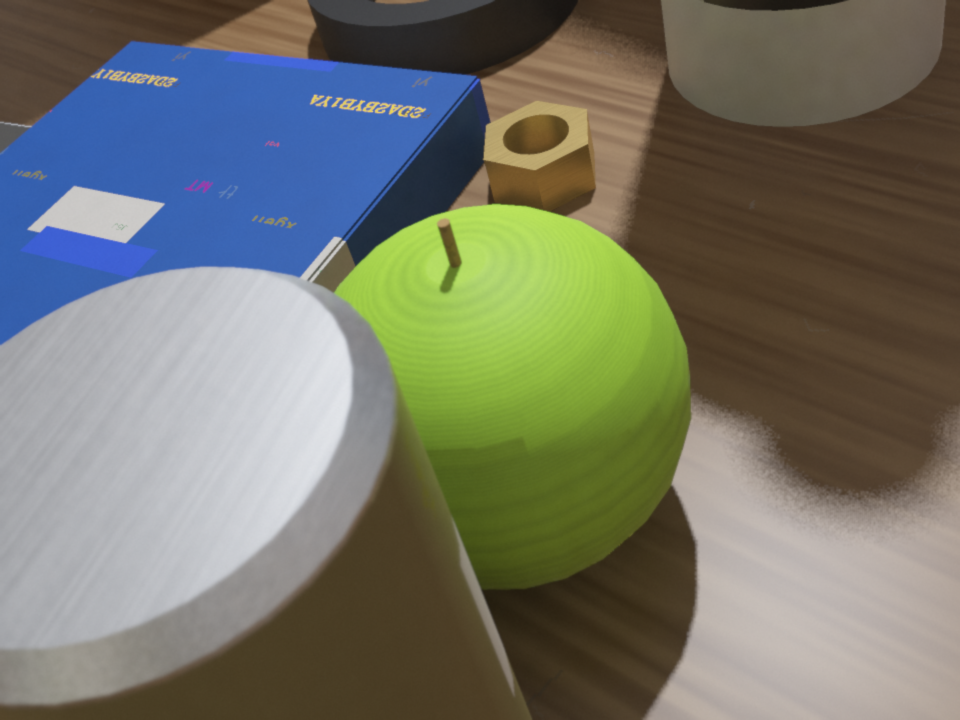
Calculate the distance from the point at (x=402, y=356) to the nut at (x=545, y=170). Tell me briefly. The point at (x=402, y=356) and the nut at (x=545, y=170) are 14.2cm apart.
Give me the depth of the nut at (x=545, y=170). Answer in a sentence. Seen from the camera, the nut at (x=545, y=170) lies at a depth of 33.0cm.
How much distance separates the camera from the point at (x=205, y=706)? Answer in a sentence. Relative to the camera, the point at (x=205, y=706) sits at a depth of 11.7cm.
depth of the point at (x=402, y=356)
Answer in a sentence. The estimated depth of the point at (x=402, y=356) from the camera is 20.4cm.
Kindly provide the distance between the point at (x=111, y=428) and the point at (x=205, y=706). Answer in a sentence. Between the point at (x=111, y=428) and the point at (x=205, y=706), the distance is 3.6cm.
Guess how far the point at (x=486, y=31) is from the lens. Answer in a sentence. The distance from the camera to the point at (x=486, y=31) is 39.7cm.
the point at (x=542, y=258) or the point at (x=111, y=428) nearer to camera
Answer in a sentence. Between the point at (x=542, y=258) and the point at (x=111, y=428), the one that comes first in depth is the point at (x=111, y=428).
